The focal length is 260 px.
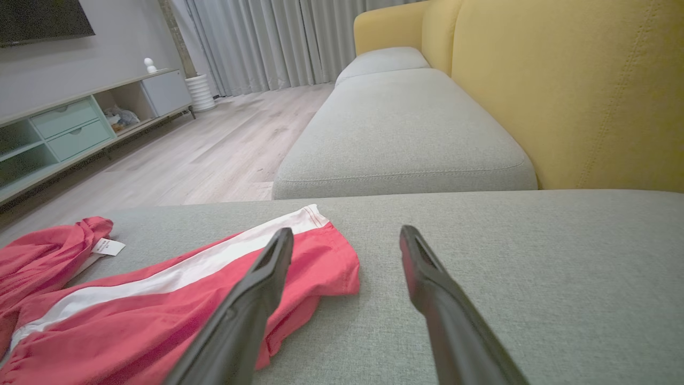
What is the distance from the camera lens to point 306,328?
0.221m

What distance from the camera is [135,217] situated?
46.2 centimetres

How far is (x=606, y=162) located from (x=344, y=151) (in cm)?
46.2

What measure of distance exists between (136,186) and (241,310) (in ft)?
6.296

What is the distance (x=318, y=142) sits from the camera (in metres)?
0.652

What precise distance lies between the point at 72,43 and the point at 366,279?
122.28 inches

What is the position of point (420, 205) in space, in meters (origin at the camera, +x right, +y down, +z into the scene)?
(0.107, -0.013, 0.360)

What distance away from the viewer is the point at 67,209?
4.735 ft

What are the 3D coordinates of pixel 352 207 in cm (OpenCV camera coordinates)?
(1.4, -1.1, 37.9)

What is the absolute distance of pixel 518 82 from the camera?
0.611 meters

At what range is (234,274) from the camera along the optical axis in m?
0.257

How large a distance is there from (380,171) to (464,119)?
0.291m

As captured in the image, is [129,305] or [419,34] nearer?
[129,305]

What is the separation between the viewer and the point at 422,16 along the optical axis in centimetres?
219.5

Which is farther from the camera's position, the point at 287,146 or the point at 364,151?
the point at 287,146

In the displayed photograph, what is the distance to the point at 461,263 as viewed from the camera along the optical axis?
25.6 centimetres

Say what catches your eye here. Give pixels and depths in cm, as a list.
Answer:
- yellow backrest (577, 91): 41.9 cm

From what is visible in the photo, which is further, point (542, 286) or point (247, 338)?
point (542, 286)
